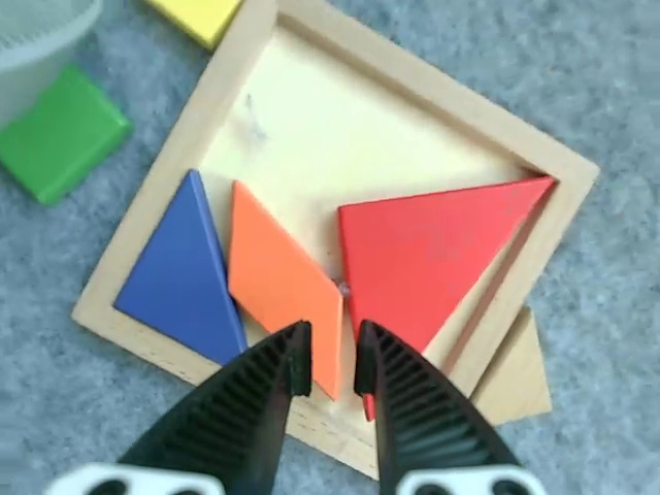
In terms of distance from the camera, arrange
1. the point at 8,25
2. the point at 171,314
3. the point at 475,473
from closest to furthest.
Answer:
the point at 475,473
the point at 8,25
the point at 171,314

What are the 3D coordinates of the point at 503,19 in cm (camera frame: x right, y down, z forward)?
(5.2, -7.4, 15.1)

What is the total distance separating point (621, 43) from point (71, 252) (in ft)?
0.622

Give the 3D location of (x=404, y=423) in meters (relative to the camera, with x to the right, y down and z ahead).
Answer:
(0.012, 0.033, 0.088)

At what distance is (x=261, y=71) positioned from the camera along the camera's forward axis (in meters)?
0.144

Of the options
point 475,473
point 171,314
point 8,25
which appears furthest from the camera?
point 171,314

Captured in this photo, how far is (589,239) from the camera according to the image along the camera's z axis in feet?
0.510

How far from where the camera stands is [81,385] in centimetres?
14.8

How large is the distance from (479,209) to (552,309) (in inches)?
1.75

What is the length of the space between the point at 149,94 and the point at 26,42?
51mm

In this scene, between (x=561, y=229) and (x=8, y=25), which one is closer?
(x=8, y=25)

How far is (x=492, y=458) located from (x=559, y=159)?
0.099m

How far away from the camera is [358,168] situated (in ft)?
0.486

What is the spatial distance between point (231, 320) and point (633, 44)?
0.158 meters

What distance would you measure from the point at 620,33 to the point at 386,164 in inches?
3.51

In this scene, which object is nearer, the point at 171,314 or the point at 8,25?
the point at 8,25

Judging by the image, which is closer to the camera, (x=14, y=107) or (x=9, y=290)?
(x=14, y=107)

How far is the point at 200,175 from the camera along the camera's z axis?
145mm

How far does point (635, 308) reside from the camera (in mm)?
157

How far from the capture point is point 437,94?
0.142 m

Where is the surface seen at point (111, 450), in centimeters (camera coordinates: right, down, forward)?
(-7.4, 6.5, 14.9)

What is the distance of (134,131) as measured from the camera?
14.5 centimetres

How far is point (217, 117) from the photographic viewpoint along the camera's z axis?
0.459 ft
